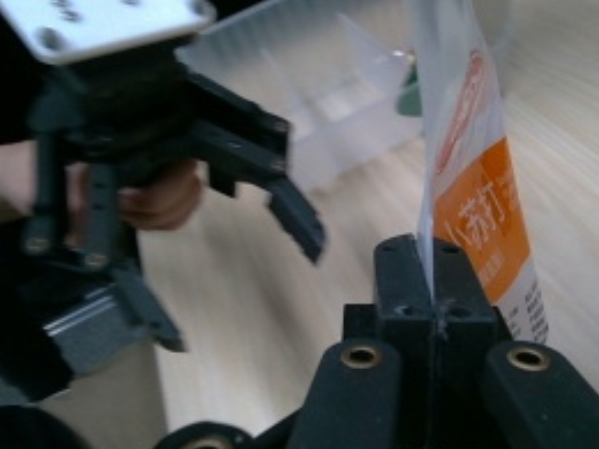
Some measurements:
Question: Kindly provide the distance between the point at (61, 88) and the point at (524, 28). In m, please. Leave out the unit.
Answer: 0.396

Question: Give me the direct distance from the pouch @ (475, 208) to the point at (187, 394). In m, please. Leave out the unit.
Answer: 0.234

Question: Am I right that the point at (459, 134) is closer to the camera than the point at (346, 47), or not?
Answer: Yes

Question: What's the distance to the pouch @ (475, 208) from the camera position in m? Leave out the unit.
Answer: 0.121

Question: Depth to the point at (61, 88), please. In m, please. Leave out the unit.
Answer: 0.229

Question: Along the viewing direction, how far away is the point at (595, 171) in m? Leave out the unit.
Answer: 0.304

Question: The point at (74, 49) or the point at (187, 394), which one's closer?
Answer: point at (74, 49)

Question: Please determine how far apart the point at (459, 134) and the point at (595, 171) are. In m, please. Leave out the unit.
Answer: 0.256

